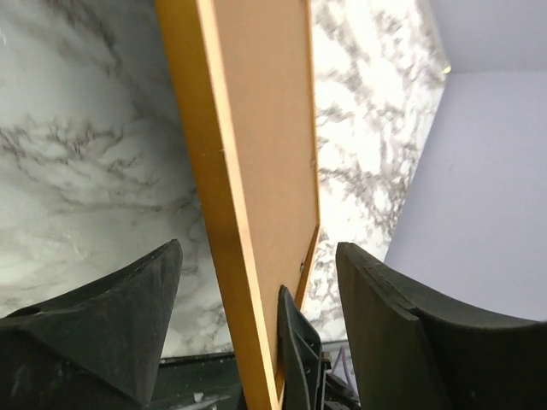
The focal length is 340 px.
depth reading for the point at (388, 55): 616 mm
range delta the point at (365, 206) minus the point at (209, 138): 542 mm
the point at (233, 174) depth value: 161 mm
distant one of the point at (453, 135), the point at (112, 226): the point at (453, 135)
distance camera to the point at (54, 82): 256 mm
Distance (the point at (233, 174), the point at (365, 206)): 569 mm
